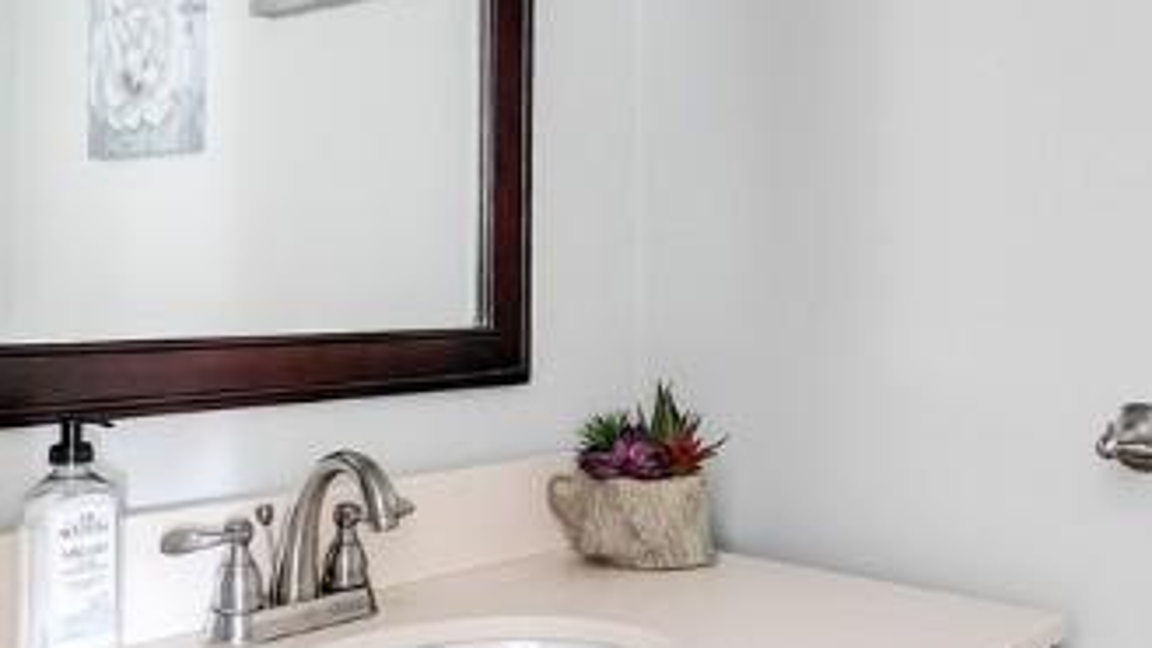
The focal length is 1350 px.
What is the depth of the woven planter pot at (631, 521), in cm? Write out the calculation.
Edge pixels: (552, 516), (714, 524)
Actual size ≈ 17.4 cm
Size in pixels = √((714 - 552)² + (524 - 516)²) = 162 px
Distance from the camera = focal length × actual size / size in pixels = 1350 × 17.4 / 162 = 145.0 cm
